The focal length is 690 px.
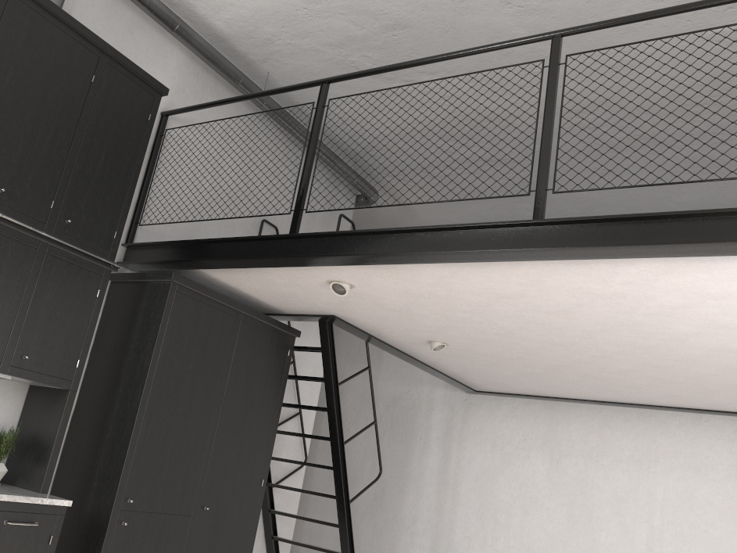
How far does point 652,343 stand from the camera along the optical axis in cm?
445

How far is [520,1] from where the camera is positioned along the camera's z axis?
4.53m

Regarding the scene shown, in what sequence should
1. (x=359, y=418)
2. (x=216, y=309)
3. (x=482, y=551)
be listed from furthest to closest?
(x=359, y=418) > (x=482, y=551) > (x=216, y=309)

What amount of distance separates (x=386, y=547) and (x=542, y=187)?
5.39 metres

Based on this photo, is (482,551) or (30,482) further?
(482,551)

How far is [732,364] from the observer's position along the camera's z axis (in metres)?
4.61

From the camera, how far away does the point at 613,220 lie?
3078mm

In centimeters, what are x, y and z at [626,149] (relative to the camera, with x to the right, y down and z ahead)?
(224, -110, 606)

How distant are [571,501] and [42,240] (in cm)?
529

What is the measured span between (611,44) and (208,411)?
3.72 m

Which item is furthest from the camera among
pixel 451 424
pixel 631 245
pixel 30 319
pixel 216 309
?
pixel 451 424

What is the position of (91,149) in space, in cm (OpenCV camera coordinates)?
(-166, -76, 412)

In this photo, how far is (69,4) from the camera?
4464mm

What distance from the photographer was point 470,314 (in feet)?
14.8

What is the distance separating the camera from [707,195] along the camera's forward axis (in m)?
6.62

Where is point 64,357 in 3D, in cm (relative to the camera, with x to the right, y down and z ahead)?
(-175, 47, 395)

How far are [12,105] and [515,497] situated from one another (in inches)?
223

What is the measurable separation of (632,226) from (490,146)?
11.5 feet

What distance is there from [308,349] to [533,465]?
2.93 metres

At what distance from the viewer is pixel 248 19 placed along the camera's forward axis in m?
5.17

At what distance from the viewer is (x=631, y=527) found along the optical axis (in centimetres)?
637

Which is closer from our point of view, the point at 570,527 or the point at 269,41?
the point at 269,41

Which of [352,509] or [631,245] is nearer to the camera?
[631,245]
